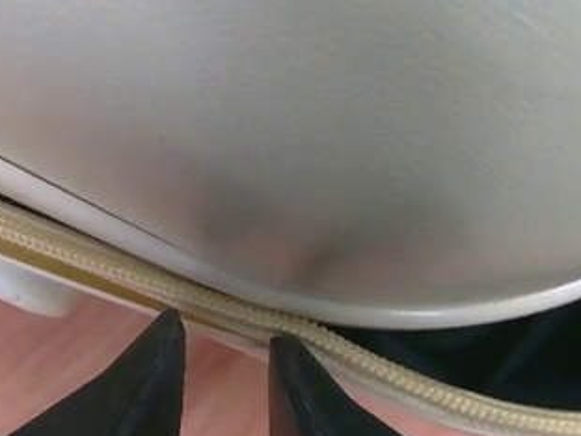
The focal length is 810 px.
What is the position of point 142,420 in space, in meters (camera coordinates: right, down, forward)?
(-0.019, 0.026, 0.101)

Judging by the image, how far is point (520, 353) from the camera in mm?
205

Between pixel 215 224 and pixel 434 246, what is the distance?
0.04m

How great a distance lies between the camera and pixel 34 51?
11.4 cm

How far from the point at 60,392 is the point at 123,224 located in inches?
5.06

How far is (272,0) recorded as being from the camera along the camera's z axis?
10.3cm

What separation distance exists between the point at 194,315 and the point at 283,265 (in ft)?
0.08

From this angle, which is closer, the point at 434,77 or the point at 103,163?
the point at 434,77

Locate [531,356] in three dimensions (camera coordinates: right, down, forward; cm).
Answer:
(6.0, 3.5, 20.5)

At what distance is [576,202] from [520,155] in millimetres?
12

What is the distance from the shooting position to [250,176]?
0.406ft

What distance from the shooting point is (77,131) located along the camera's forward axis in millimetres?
125

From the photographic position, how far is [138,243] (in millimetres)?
149

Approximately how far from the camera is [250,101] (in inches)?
4.47

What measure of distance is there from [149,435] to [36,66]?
56mm

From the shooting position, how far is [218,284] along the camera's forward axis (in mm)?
154

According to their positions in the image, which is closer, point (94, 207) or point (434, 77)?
point (434, 77)

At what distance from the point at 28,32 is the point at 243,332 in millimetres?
72

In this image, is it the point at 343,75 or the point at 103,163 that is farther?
the point at 103,163

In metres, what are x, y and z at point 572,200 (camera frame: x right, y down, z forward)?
(0.040, -0.002, 0.119)

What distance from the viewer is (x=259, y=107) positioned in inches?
4.49
